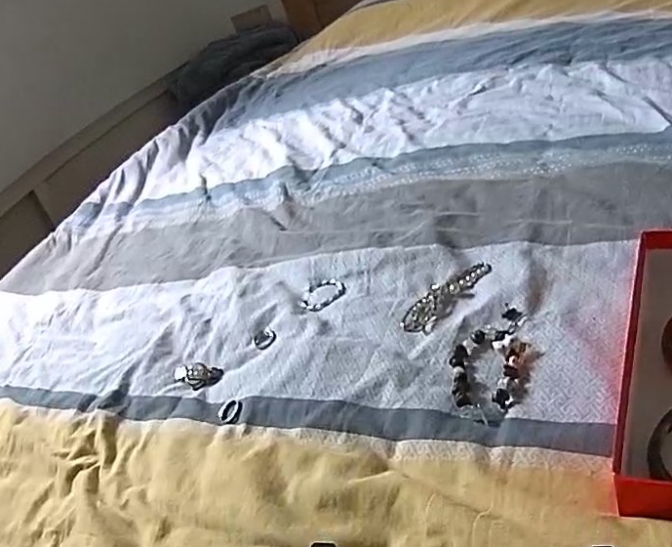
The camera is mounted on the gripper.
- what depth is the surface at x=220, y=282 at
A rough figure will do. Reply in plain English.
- The surface at x=220, y=282 is at a depth of 62 cm.
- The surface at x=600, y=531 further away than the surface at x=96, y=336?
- no
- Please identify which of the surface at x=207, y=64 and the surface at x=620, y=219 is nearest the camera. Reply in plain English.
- Depth-wise, of the surface at x=207, y=64 and the surface at x=620, y=219, the nearer is the surface at x=620, y=219.
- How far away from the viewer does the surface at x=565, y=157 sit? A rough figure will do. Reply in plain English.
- In this image, the depth of the surface at x=565, y=157 is roughly 61 cm.
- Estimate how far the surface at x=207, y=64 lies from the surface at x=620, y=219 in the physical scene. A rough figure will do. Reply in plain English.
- The segment joining the surface at x=620, y=219 and the surface at x=207, y=64 has a length of 189 cm.
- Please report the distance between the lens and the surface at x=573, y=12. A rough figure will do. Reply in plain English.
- The depth of the surface at x=573, y=12 is 122 cm.
